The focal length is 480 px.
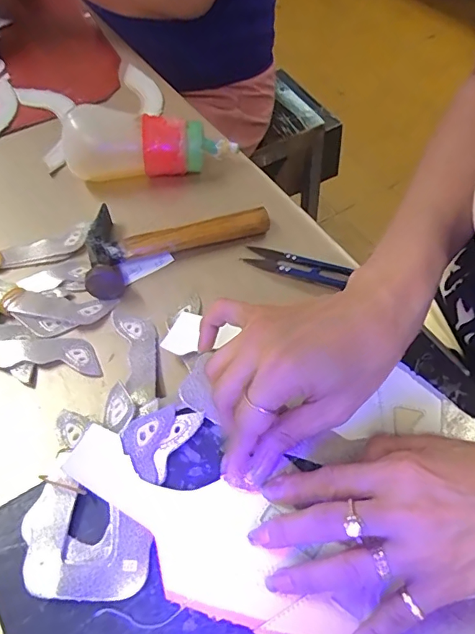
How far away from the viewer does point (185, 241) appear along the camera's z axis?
0.407 metres

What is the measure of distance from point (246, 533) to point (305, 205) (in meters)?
0.843

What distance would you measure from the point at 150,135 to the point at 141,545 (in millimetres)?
337

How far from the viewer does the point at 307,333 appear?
250 mm

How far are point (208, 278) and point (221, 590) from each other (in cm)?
23.4

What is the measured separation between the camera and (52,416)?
13.19 inches

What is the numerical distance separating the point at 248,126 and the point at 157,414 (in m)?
0.584

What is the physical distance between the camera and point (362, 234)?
4.809ft

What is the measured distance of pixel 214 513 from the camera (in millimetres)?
272

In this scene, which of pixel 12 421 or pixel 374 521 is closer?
pixel 374 521

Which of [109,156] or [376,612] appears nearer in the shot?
[376,612]

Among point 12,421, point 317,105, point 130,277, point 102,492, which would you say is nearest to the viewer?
point 102,492

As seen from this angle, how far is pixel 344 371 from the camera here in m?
0.246

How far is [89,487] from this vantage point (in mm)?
276

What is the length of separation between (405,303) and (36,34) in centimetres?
63.5

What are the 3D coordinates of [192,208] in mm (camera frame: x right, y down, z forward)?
(-45, -106, 473)

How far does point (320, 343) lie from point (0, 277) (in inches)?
11.82

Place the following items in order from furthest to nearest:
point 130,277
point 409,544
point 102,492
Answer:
point 130,277
point 102,492
point 409,544

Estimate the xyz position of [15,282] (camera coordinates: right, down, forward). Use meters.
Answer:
(-0.190, -0.029, 0.411)

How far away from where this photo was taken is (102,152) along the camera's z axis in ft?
1.466

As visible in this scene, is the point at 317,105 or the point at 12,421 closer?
the point at 12,421

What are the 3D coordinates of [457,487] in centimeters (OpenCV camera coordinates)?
(10.2, 7.9, 22.5)

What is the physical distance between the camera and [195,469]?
0.950 feet
